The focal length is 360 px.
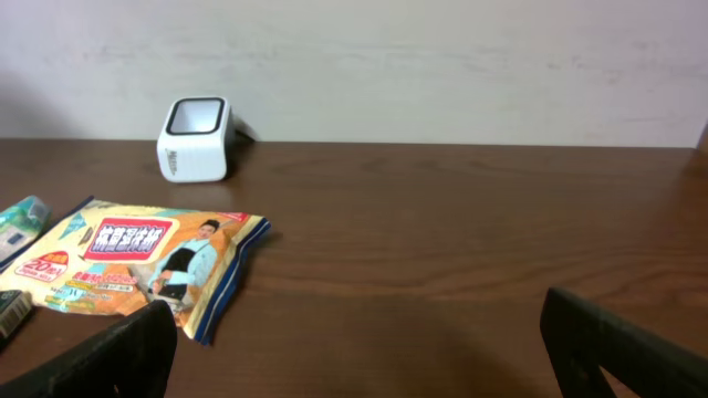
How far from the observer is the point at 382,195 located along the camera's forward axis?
46.9 centimetres

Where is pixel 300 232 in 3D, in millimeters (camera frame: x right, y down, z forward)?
(-56, 39, 402)

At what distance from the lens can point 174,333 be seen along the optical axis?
3.49 inches

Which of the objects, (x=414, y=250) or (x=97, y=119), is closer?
(x=414, y=250)

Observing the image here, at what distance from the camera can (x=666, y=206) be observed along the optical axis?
449 millimetres

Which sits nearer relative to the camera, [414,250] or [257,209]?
[414,250]

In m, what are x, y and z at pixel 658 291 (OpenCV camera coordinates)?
(0.283, 0.086, 0.327)

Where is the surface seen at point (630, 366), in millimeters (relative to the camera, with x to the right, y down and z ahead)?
(49, 30, 63)

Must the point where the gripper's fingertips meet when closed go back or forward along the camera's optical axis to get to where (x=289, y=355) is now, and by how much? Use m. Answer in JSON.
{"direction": "forward", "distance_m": 0.177}

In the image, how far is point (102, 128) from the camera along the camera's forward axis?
0.618m

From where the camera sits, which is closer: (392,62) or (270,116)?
(392,62)

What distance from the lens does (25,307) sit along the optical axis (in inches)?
11.72

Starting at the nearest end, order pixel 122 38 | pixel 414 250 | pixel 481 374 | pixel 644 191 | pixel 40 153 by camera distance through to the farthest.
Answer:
pixel 481 374 → pixel 414 250 → pixel 644 191 → pixel 122 38 → pixel 40 153

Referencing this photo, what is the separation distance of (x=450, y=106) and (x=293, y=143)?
0.266m

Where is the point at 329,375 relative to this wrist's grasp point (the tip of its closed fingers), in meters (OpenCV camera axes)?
(-0.016, 0.093, 0.163)

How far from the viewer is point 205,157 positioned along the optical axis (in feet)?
1.559

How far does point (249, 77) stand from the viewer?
0.562 meters

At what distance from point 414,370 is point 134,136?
604mm

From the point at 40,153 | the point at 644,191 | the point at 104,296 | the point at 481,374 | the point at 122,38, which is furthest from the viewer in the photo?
the point at 40,153

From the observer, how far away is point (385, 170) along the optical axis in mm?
527

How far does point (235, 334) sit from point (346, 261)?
0.409ft

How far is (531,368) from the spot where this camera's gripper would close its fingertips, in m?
0.233

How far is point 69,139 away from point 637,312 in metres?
0.837

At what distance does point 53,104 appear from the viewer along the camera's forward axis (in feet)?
1.960

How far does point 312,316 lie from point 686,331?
1.005 ft

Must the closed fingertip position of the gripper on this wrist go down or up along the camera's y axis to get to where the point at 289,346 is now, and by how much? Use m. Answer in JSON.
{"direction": "down", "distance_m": 0.081}

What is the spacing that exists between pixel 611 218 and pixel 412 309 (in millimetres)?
292
